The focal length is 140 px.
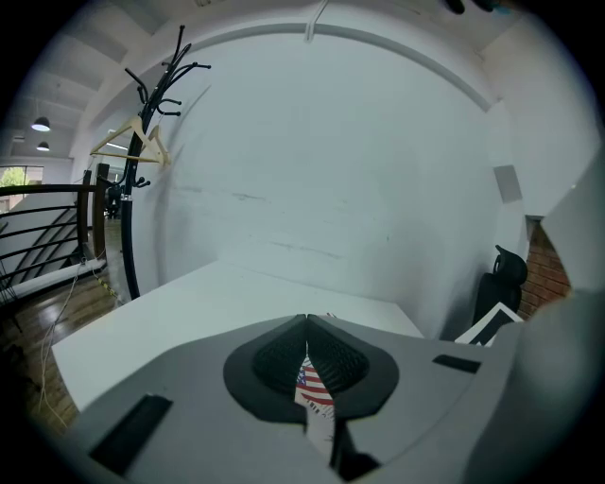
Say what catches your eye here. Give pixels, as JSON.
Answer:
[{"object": "coat stand", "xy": [142, 142]}]

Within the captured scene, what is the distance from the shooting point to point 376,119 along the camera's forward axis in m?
0.434

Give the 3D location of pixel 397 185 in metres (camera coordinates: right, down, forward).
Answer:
(0.355, -0.220, 0.474)

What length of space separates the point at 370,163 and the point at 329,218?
26.5 centimetres

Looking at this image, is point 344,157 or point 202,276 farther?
point 344,157

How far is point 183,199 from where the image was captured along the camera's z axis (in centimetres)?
52.4

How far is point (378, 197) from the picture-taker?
1.588 feet

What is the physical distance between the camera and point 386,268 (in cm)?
52.2

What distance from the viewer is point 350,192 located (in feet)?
1.595

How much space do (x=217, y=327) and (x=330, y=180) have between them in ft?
1.774

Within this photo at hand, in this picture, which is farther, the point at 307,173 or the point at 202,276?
the point at 307,173

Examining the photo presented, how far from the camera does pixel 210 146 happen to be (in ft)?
1.582

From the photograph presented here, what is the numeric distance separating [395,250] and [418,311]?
36.0 centimetres

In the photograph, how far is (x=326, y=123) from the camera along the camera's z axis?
1.474ft

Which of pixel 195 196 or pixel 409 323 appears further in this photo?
pixel 195 196

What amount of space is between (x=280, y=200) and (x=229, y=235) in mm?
250

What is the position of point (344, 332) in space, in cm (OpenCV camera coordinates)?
(2.4, 5.5, 7.8)

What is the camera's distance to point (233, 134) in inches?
18.52
